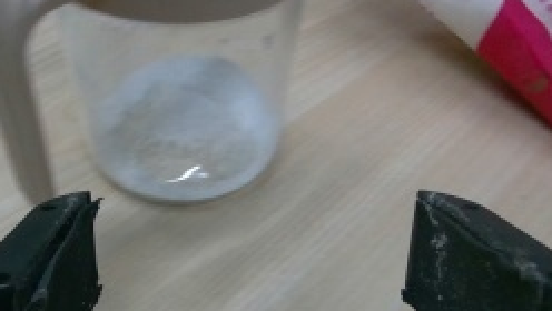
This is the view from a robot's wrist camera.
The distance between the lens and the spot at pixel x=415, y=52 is 264 millimeters.
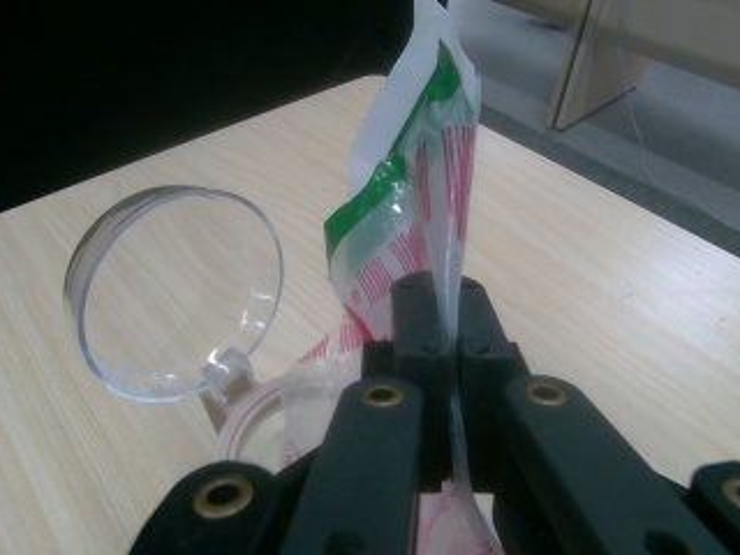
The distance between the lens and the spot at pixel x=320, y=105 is 565 millimeters.
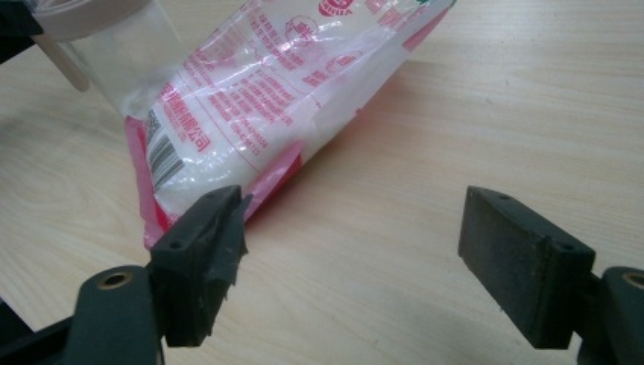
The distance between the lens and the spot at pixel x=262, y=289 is 158 millimeters.
